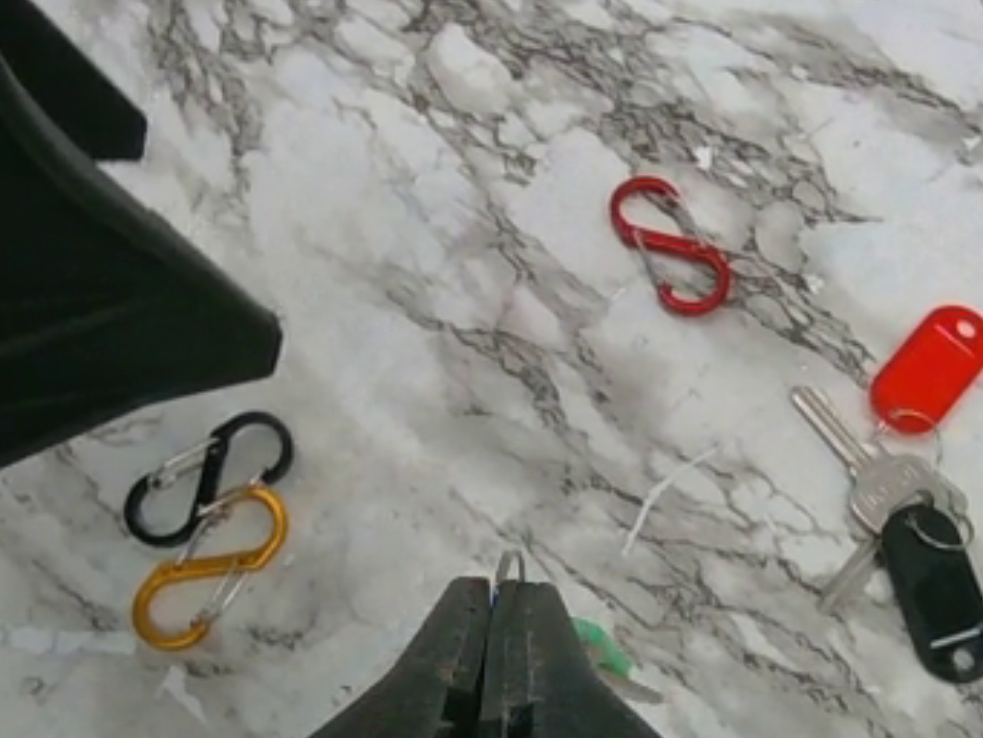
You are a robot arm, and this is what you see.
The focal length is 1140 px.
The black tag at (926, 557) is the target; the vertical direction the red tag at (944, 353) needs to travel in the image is down.
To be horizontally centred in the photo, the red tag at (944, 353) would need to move left.
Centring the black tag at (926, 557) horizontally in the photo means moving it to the left.
